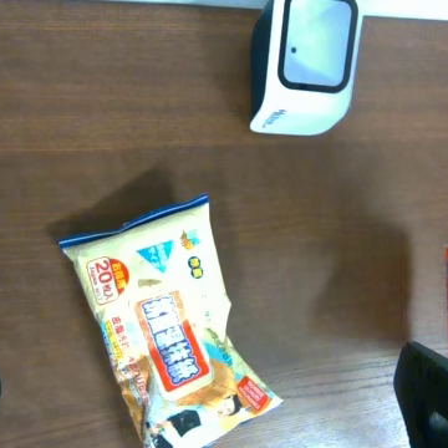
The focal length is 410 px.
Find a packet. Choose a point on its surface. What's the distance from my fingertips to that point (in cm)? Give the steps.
Where the fingertips would meet: pixel (196, 368), depth ≈ 9.5 cm
Packet: pixel (147, 268), depth ≈ 35.5 cm
Ahead = object depth − fingertip depth = 35.5 − 9.5 = 26.0 cm
Right of the fingertips ≈ -4.6 cm
Down from the fingertips ≈ 0.4 cm
Distance = √(ahead² + right² + down²) = √(26.0² + (-4.6)² + 0.4²) = 26.4 cm
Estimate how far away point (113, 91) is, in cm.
39.8
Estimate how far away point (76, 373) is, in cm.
36.8
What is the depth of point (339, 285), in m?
0.440
